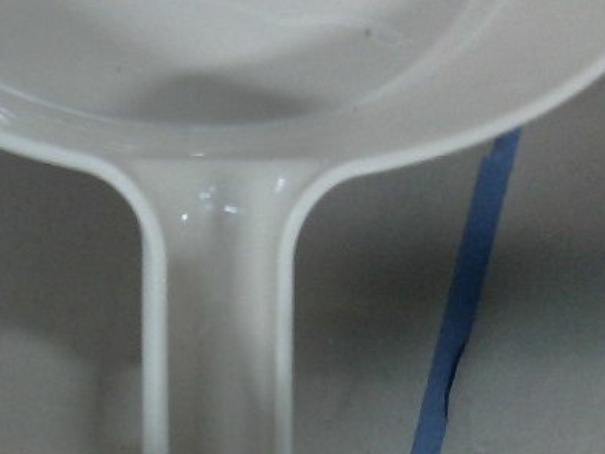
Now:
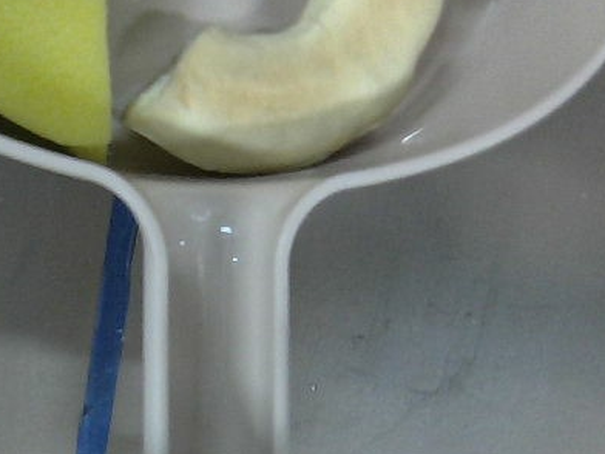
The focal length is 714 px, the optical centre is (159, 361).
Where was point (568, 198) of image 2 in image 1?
out of view
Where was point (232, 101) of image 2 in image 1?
out of view
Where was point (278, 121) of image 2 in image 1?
out of view
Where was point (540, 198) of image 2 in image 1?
out of view
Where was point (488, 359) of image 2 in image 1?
out of view
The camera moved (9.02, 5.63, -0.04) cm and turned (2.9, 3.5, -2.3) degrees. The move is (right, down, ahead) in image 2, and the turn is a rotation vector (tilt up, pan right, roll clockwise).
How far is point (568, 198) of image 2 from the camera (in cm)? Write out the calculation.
Same point in image 1: out of view, so can't triangulate
Estimated depth ≈ 24.9 cm
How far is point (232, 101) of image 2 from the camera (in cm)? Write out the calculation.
Same point in image 1: out of view, so can't triangulate
Estimated depth ≈ 16.9 cm
